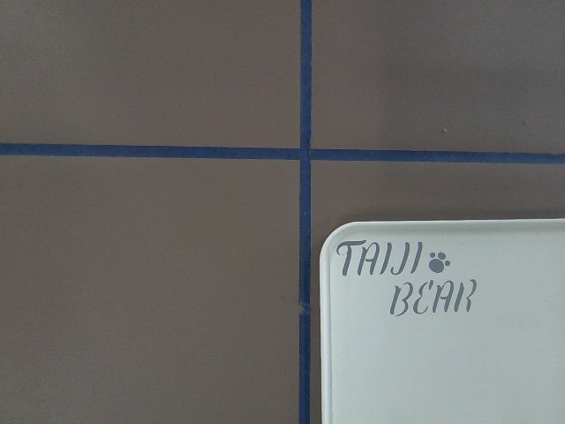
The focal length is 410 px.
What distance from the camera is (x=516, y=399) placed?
379 mm

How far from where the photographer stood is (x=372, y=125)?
368 millimetres

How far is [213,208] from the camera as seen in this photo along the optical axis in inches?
14.02

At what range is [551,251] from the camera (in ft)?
1.25

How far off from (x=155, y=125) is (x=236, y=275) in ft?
0.48

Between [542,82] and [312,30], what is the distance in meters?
0.22

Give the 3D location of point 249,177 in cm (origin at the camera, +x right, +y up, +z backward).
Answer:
(-2.9, 3.2, -35.9)

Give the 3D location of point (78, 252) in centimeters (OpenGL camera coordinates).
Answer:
(-17.3, -3.2, -34.6)

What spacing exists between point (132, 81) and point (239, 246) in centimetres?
16.7

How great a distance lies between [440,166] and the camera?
0.37 m

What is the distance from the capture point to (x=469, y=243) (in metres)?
0.37

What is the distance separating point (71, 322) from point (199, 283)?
11.1 cm

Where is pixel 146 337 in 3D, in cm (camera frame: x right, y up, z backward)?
(-11.7, -10.6, -35.2)

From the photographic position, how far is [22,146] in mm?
342

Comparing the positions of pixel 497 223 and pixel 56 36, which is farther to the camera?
pixel 497 223

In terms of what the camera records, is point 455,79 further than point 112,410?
Yes

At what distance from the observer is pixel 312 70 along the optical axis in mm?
363

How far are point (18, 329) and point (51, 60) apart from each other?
227 millimetres

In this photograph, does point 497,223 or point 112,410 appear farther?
point 497,223

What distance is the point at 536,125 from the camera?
381mm
